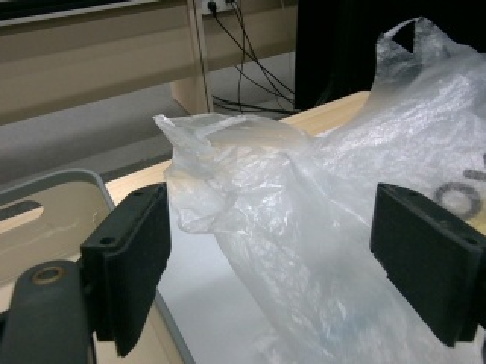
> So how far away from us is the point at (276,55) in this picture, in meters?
It's roughly 1.791 m from the lens.
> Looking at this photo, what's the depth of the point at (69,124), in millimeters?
Roughly 2063 mm from the viewpoint.
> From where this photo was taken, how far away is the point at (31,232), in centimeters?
I'd estimate 29.9 cm.
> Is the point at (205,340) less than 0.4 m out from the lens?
Yes.
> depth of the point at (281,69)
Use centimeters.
The depth is 185.5 cm.
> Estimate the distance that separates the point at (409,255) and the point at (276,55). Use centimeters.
Approximately 185.1 cm.
